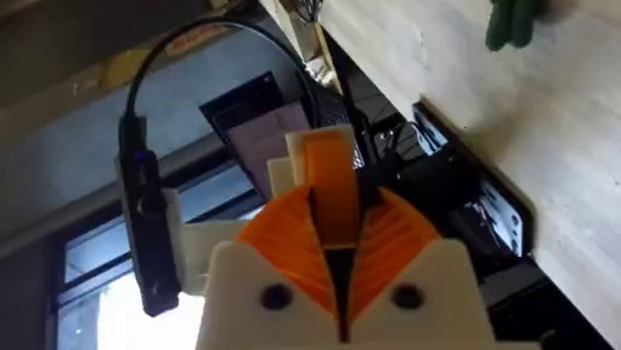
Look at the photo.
### What distance separates the spot at pixel 65,121 from the camera? Roughly is fine.
2.9 m

### What depth does the camera see the spot at pixel 82,290 at? Roughly is fine.
3.3 m

### Compared with the spot at pixel 18,153, is the spot at pixel 585,24 farther from the camera? Answer yes or no.
no

### What's the distance to the spot at pixel 60,111 from the camera position? Roughly is fine.
3.0 m

